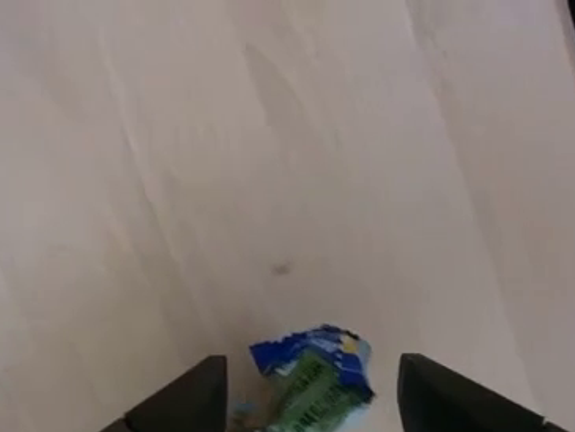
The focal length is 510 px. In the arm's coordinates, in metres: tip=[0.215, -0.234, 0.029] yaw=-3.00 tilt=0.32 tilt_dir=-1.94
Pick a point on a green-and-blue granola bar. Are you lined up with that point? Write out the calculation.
Green-and-blue granola bar: pixel (285, 413)
Where the gripper would land: (286, 366)
Gap right in the image ≈ -0.001 m
Gap up in the image ≈ -0.009 m
Image right, in the arm's axes = (cos(yaw), sin(yaw)) = (cos(-3.00), sin(-3.00)) = (-0.990, -0.141)
Image up, in the arm's axes = (-sin(yaw), cos(yaw)) = (0.141, -0.990)
Move = gap right · image right + gap up · image up = -0.001 · (-0.990, -0.141) + (-0.009) · (0.141, -0.990) = (0.000, 0.009) m
Goal = tip + move = (0.215, -0.234) + (0.000, 0.009) = (0.215, -0.225) m
Distance to move = √(0.000² + 0.009²) = 0.009 m
Lined up (within 0.02 m)? 0.009 < 0.02, so yes
